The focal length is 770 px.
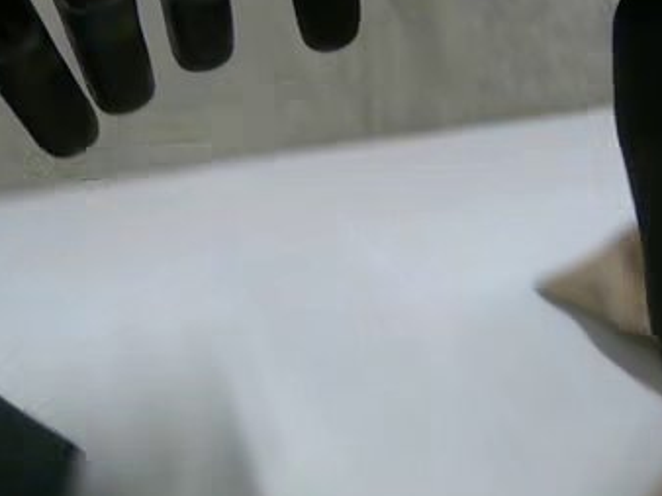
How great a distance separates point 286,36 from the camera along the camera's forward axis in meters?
0.59

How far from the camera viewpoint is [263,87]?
598 mm

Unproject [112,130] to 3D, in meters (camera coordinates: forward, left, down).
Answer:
(0.577, 0.161, -0.086)

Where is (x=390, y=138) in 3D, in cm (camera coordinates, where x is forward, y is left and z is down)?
(64.1, -4.9, -8.9)

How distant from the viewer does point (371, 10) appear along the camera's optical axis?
600mm

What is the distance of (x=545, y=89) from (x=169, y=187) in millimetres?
328

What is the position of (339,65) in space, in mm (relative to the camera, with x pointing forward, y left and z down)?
(608, -7, -140)

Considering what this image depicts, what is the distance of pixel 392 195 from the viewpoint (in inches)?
21.33

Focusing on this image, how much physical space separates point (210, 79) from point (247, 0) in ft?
0.20

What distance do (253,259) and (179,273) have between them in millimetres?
45

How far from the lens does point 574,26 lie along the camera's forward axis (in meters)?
0.65

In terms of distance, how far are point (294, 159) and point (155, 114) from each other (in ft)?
0.36

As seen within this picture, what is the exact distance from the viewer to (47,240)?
0.50 meters

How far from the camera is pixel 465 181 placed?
558mm

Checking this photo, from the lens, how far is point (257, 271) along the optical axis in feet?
1.48

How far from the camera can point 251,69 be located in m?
0.59
